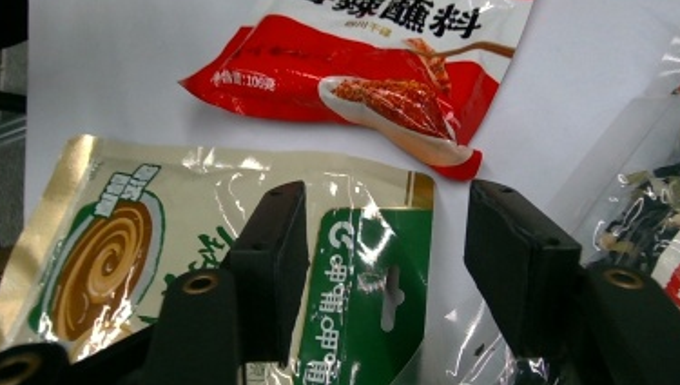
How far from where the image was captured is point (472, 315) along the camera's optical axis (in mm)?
150

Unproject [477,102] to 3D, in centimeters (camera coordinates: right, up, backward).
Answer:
(6.4, 4.2, -17.9)

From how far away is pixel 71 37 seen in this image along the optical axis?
10.32 inches

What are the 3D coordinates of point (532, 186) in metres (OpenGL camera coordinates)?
(0.083, 0.003, -0.167)

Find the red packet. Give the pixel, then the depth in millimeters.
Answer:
[379,48], 200 millimeters

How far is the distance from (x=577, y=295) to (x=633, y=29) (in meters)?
0.195

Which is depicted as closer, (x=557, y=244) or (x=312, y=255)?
(x=557, y=244)

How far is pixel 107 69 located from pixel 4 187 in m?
1.117

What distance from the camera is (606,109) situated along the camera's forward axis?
0.177 m

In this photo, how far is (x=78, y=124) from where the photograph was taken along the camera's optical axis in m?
0.228

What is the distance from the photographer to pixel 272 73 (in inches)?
7.32

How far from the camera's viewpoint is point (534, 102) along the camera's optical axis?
18.5 centimetres

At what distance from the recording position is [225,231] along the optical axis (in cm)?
17.4

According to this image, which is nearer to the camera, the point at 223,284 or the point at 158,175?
the point at 223,284

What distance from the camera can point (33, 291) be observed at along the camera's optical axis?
0.170m

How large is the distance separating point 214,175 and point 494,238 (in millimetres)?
144

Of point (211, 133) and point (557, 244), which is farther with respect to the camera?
point (211, 133)

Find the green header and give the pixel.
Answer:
(361,284)

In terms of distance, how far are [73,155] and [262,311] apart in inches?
7.13
